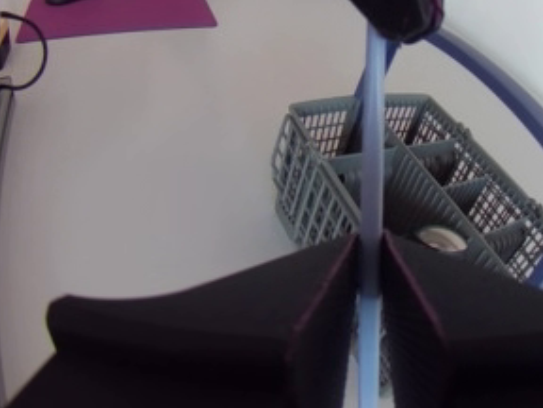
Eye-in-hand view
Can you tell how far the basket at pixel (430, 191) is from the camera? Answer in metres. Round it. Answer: Somewhere near 0.30 m.
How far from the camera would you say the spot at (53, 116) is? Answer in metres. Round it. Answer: It's about 0.47 m away.
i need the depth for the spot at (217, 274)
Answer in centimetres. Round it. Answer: Its depth is about 36 cm.
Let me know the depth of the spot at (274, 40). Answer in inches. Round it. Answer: 26 in, roughly.
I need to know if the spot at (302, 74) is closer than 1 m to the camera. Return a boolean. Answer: true
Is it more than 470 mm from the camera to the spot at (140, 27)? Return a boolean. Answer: true
